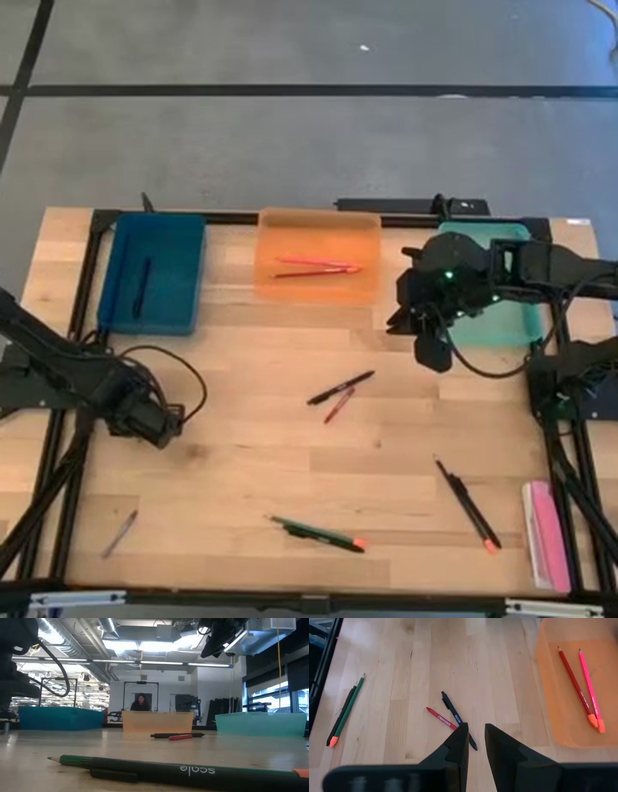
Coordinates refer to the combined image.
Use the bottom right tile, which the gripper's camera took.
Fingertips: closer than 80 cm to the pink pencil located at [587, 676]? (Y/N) Y
